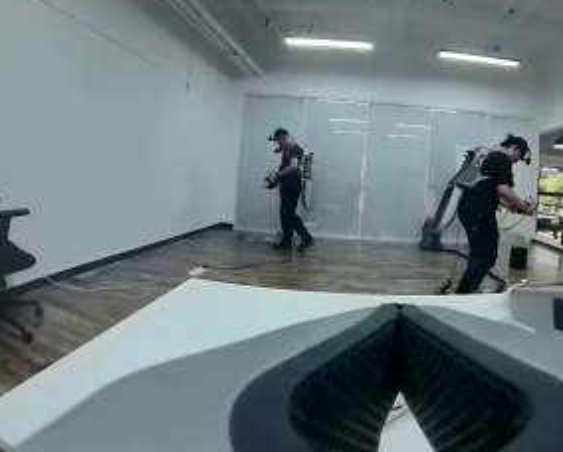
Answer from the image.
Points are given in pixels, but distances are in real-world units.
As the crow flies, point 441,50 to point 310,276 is 319 cm.
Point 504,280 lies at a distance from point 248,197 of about 389 cm.
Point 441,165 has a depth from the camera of 416 cm.
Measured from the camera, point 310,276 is 303 cm away.
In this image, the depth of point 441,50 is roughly 298 cm.
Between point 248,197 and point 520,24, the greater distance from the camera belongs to point 248,197.
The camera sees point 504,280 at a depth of 241 cm.
